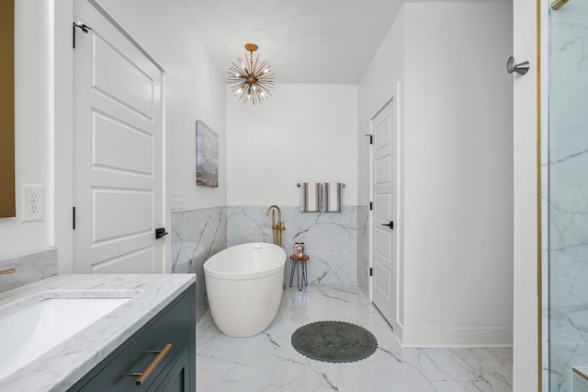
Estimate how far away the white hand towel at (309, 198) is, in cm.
363.3
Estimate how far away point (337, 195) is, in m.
3.629
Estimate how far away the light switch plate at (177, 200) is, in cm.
217.4
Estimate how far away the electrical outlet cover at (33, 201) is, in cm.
98.1
